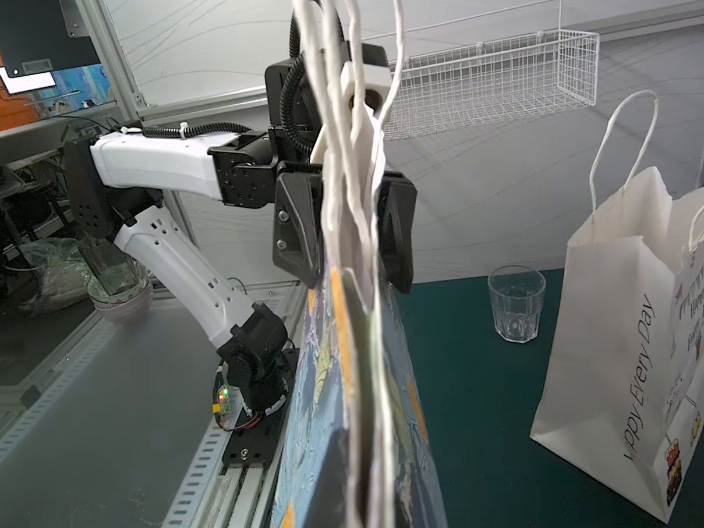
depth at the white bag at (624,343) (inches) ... 15
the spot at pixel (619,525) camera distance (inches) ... 17
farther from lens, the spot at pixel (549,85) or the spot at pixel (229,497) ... spot at pixel (549,85)
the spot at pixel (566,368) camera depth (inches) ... 17
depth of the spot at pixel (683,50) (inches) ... 23
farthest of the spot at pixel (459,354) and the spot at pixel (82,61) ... spot at pixel (82,61)
